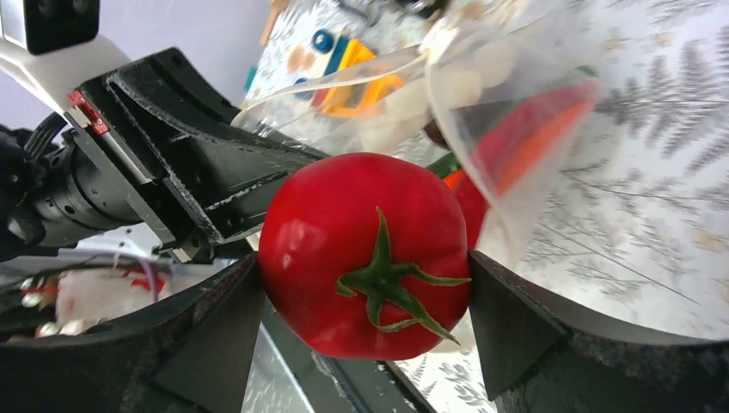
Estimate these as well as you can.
the red tomato near column 325, row 230 width across (inches) = 3
